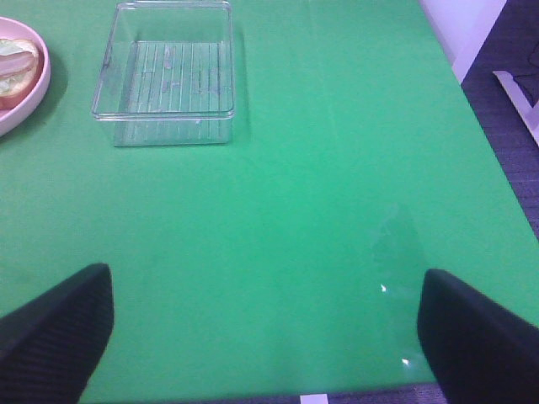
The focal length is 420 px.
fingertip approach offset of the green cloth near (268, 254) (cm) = 22
